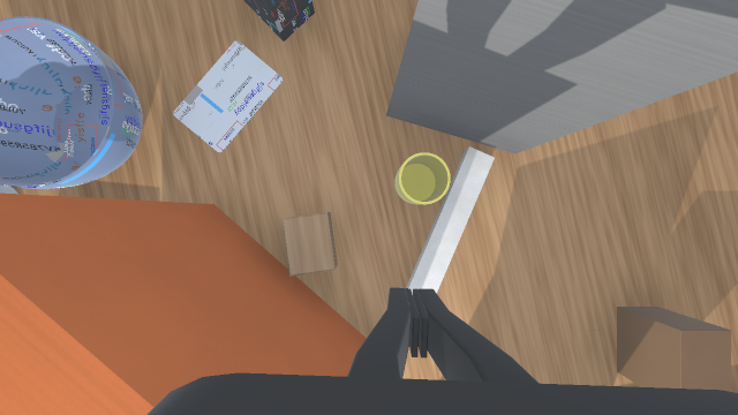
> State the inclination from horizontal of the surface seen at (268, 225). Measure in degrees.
About 0 degrees
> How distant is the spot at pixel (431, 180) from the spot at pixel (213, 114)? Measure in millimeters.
About 198 millimetres
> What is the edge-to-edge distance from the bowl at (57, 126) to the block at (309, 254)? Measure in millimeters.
About 124 millimetres
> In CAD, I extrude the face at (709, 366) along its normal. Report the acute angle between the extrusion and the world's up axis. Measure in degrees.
About 0 degrees
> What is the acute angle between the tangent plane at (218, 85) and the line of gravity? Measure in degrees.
About 90 degrees
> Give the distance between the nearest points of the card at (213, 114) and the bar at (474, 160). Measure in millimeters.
About 172 millimetres
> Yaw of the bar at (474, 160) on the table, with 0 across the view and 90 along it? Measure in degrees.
About 66 degrees
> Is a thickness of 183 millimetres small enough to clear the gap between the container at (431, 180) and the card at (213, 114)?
No
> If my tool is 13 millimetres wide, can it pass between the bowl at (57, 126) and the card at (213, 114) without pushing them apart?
Yes
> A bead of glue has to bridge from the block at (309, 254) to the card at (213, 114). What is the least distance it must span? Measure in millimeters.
About 82 millimetres
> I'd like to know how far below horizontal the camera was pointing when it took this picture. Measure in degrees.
About 88 degrees
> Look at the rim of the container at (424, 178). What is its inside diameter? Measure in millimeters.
About 36 millimetres
